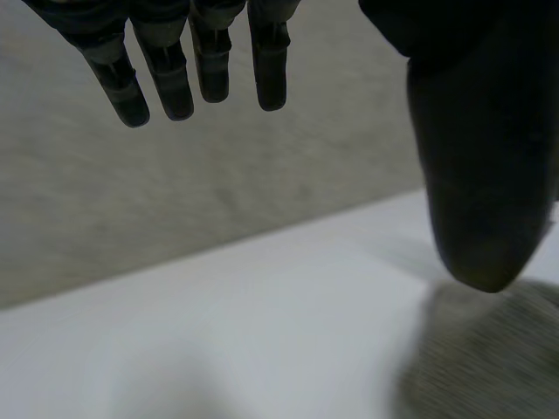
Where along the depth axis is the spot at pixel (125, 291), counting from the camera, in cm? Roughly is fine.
About 55 cm.
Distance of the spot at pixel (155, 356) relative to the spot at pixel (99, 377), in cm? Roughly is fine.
About 6 cm.
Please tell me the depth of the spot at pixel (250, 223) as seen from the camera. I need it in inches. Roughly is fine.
About 29 in.
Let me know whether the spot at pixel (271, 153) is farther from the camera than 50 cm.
Yes.
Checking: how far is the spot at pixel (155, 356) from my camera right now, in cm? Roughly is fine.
About 41 cm.
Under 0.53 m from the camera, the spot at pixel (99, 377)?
Yes.
